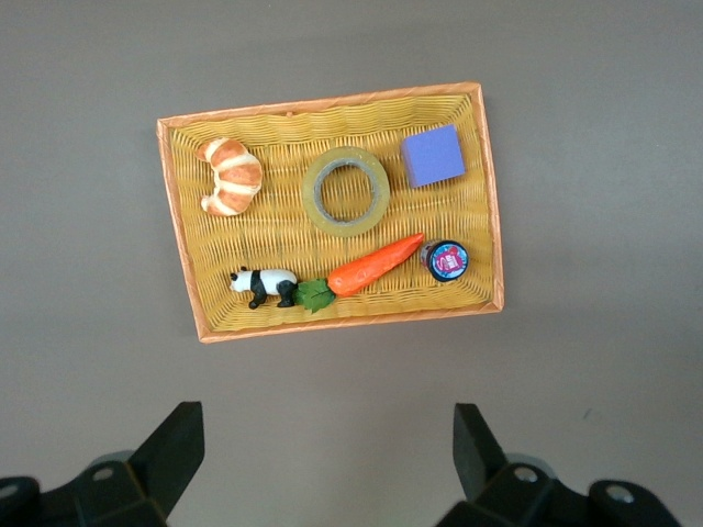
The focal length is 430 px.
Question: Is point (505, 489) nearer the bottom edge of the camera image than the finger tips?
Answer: yes

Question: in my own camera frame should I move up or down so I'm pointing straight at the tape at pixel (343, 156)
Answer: up

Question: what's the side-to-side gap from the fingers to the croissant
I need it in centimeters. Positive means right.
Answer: -13.5

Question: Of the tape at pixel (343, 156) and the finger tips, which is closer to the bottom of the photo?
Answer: the finger tips

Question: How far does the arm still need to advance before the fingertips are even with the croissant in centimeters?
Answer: 37.6

